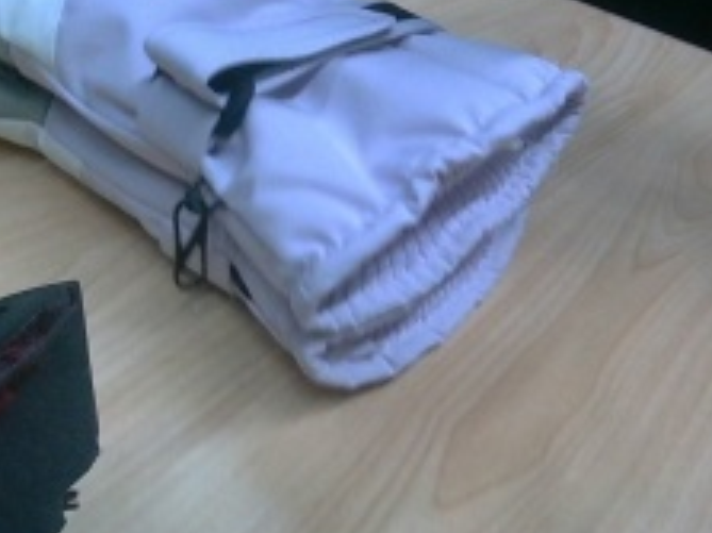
Find which of the spot at pixel (419, 435) and the spot at pixel (688, 346) lies farther from the camera.
The farther one is the spot at pixel (688, 346).
how far is the spot at pixel (7, 422) from the spot at pixel (419, 435) in real life
Estimated: 12.7 cm.
How far off is the spot at pixel (7, 422) from whoever took this picture?
Roughly 6.7 cm.
How much distance separates the camera from the spot at pixel (506, 193)?
It's about 19.5 cm away.
